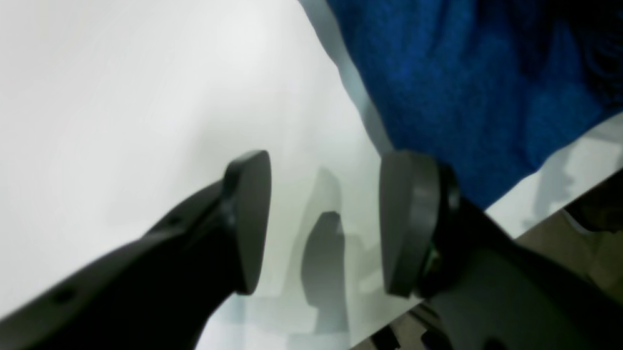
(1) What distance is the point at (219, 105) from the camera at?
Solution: 16.5 centimeters.
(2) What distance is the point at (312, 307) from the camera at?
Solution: 17.8 centimeters.
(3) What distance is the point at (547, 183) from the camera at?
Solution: 19.6 centimeters.
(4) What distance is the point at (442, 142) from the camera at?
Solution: 17.4 centimeters.
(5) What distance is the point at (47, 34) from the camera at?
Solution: 15.3 centimeters.
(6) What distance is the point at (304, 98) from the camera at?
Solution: 17.1 centimeters.
